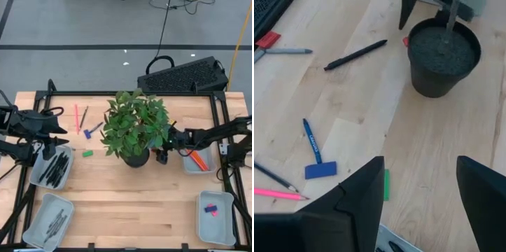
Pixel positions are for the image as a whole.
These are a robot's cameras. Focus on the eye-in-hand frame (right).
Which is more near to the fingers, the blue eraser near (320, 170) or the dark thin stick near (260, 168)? the blue eraser
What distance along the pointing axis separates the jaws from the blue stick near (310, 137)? about 0.253 m
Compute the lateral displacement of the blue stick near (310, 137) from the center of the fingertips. 0.164 m to the left
